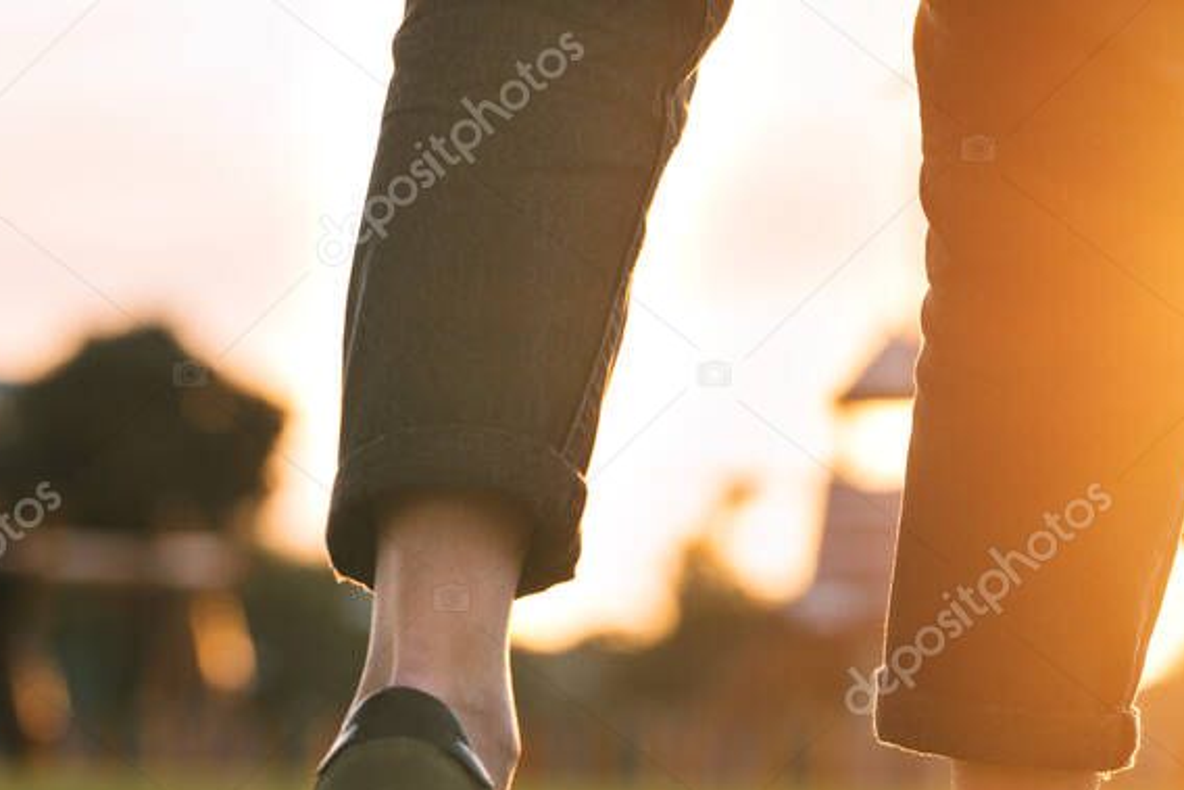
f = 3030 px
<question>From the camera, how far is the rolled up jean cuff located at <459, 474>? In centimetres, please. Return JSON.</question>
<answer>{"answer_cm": 124.3}</answer>
